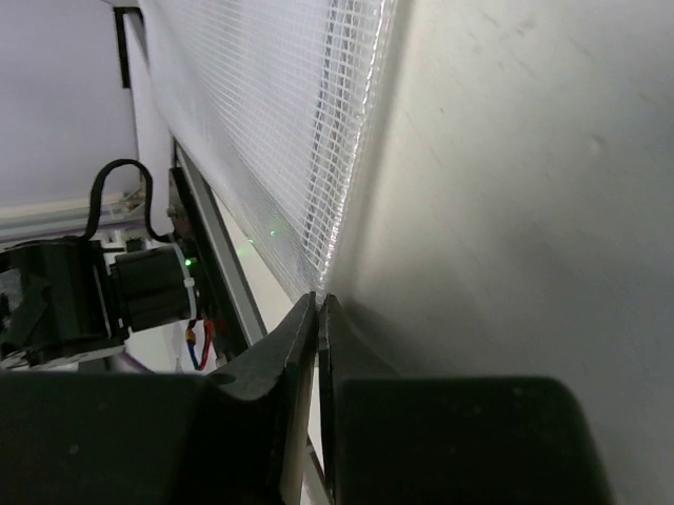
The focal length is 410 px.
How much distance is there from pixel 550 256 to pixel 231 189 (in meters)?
0.186

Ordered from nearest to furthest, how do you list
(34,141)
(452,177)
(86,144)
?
(452,177) < (34,141) < (86,144)

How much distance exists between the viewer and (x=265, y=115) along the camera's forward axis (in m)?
0.170

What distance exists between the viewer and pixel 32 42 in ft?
1.402

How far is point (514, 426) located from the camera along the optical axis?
3.1 cm

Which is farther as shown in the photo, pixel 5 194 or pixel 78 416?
pixel 5 194

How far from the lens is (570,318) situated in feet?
0.238

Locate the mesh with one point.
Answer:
(285,126)

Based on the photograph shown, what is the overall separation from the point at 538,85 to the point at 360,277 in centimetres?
7.6

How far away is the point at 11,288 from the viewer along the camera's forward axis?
0.255 m

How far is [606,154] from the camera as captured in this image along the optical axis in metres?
0.062

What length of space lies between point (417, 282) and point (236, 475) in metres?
0.073

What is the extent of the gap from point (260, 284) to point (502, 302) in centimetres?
15.5

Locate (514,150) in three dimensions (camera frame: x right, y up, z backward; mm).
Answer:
(32, 20, -75)

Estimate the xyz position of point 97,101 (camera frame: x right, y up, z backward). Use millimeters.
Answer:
(-299, 196, -508)

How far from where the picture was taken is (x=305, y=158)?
0.145 metres

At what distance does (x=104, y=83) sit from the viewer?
49.5 cm
